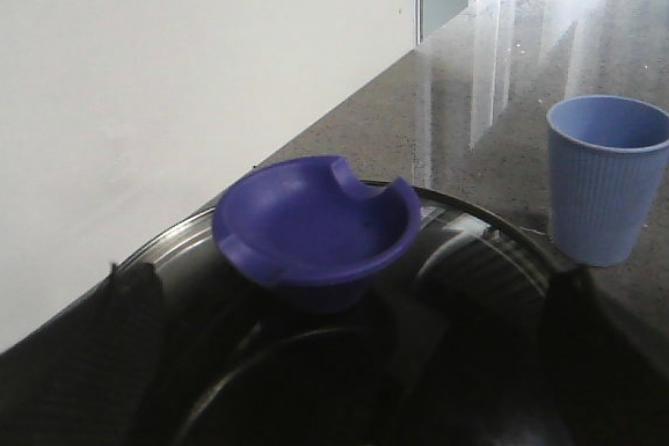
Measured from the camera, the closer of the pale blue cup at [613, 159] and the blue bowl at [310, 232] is the blue bowl.
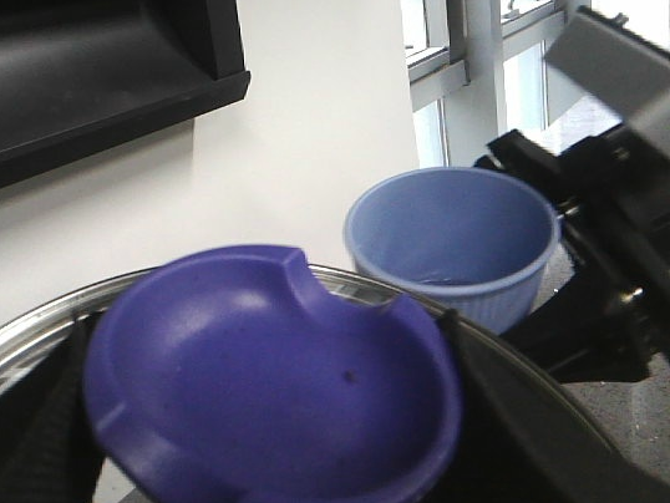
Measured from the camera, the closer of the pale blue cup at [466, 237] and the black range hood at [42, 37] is the pale blue cup.
